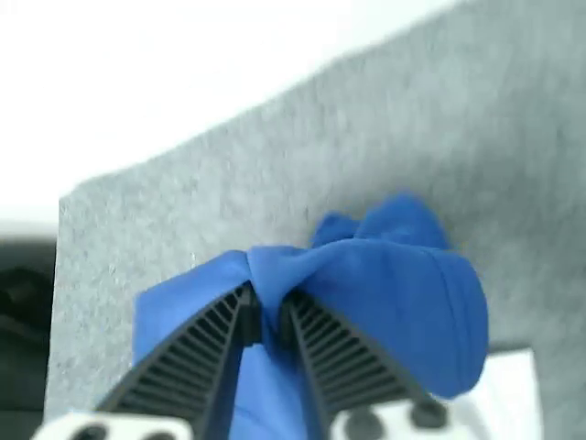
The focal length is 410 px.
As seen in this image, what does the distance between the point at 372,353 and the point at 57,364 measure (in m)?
0.454

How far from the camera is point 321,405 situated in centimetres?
8.1

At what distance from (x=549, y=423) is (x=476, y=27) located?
0.948ft

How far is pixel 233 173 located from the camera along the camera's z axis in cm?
40.5

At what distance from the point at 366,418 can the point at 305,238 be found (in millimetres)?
276

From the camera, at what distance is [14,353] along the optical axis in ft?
1.607

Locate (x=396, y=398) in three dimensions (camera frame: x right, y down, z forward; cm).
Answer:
(2.1, 3.5, 8.1)

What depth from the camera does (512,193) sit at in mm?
287

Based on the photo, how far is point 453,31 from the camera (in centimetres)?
34.1

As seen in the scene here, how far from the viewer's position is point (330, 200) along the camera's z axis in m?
0.347

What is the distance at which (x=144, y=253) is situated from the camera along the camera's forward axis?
0.430 meters

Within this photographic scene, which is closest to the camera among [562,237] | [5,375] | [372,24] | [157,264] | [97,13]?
[562,237]

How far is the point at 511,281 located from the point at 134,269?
0.346 metres

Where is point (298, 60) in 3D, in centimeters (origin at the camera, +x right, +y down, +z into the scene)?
(0.7, -14.7, 38.1)

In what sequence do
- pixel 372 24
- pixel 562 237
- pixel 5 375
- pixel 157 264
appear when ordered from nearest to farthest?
pixel 562 237
pixel 372 24
pixel 157 264
pixel 5 375

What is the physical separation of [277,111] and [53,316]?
0.338m

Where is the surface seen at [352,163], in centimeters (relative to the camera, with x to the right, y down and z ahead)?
(5.1, -4.8, 34.8)

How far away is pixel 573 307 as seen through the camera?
0.254 m

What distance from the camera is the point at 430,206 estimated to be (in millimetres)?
310

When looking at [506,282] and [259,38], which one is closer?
[506,282]

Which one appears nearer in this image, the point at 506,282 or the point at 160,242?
the point at 506,282

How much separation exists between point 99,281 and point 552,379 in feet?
1.367

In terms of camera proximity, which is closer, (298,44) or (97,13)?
(97,13)
